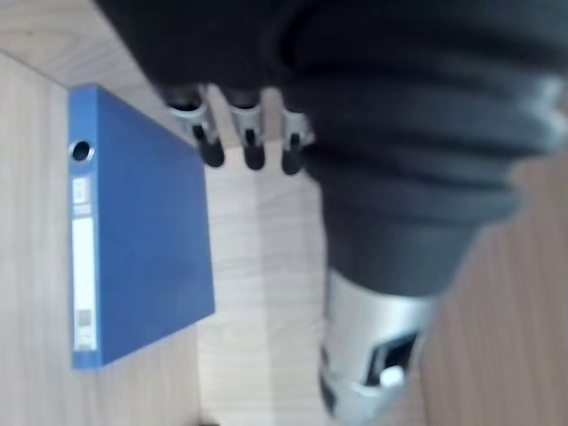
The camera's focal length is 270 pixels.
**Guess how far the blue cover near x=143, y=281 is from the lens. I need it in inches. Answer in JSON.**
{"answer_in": 12.6}

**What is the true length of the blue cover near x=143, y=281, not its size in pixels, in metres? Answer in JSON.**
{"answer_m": 0.282}

